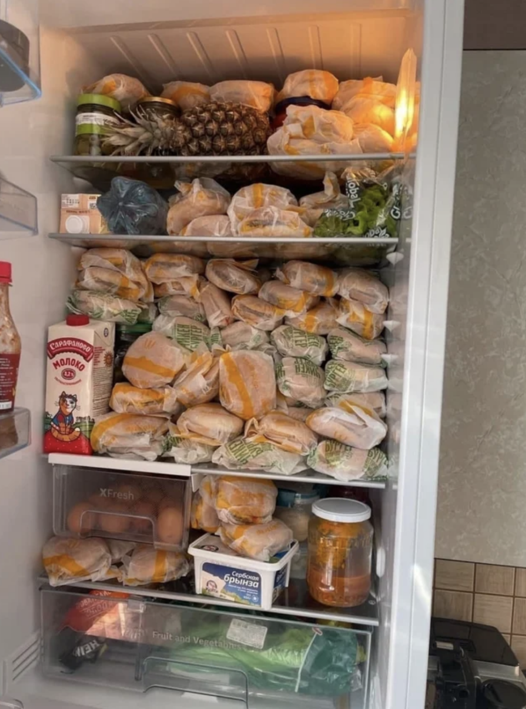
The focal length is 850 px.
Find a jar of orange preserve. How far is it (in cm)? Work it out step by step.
Position in the image: (339, 552)
Edges: (339, 498), (339, 606)
Size in pixels = 606 - 498 = 108 px
True size ≈ 16.4 cm
Depth = focal length * true size / size in pixels = 850 * 16.4 / 108 = 129.1 cm
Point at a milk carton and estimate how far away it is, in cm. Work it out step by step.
Position in the image: (76, 381)
Edges: (65, 452), (86, 316)
Size in pixels = sqrt((86 - 65)^2 + (452 - 316)^2) = 138 px
True size ≈ 21.5 cm
Depth = focal length * true size / size in pixels = 850 * 21.5 / 138 = 132.4 cm
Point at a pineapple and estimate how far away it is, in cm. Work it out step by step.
Position in the image: (194, 132)
Edges: (106, 138), (269, 127)
Size in pixels = sqrt((269 - 106)^2 + (138 - 127)^2) = 163 px
True size ≈ 25.5 cm
Depth = focal length * true size / size in pixels = 850 * 25.5 / 163 = 133.0 cm
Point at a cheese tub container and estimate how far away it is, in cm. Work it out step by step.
Position in the image: (239, 573)
Edges: (188, 552), (287, 583)
Size in pixels = sqrt((287 - 188)^2 + (583 - 552)^2) = 104 px
True size ≈ 15.9 cm
Depth = focal length * true size / size in pixels = 850 * 15.9 / 104 = 130.0 cm
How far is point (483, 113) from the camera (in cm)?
149.8
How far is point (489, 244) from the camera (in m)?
1.501
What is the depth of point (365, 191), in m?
1.283
